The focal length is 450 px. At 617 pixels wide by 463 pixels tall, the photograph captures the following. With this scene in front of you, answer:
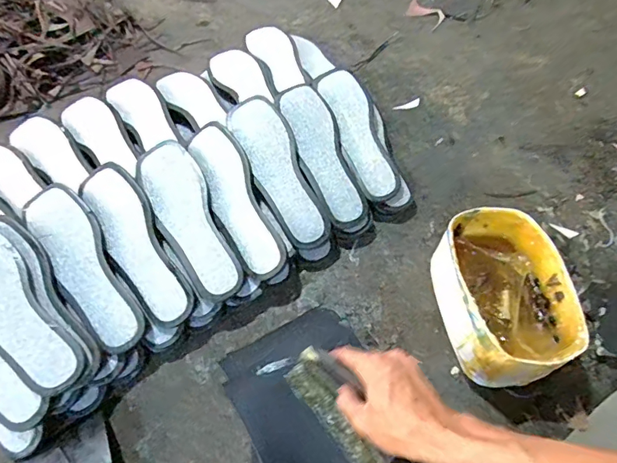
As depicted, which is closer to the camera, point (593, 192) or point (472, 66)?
point (593, 192)

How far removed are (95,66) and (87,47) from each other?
0.125ft

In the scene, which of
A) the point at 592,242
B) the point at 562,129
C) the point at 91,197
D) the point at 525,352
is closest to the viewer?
the point at 525,352

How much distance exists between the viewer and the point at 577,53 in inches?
35.59

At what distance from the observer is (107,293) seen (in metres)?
0.570

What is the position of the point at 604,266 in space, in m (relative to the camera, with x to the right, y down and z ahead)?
(0.424, 0.050, 0.650)

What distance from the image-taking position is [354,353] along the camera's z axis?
48.5 cm

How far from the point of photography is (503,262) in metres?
0.583

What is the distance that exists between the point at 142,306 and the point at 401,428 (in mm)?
346

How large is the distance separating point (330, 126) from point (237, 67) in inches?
8.88

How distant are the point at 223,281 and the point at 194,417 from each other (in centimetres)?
16.9

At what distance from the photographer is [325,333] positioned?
1.938 feet

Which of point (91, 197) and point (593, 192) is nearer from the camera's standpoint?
point (91, 197)

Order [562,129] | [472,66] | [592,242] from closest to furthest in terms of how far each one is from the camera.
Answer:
[592,242] < [562,129] < [472,66]

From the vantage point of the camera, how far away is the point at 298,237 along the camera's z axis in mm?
625

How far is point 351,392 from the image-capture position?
0.475 meters

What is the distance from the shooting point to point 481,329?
483mm

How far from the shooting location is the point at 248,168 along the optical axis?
0.634m

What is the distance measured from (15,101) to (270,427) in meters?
0.743

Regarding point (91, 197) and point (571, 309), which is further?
point (91, 197)

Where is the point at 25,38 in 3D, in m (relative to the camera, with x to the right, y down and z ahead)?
(-0.523, -0.356, 0.837)

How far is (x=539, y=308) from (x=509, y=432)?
223 millimetres

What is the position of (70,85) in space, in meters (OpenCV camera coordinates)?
(-0.456, -0.279, 0.867)
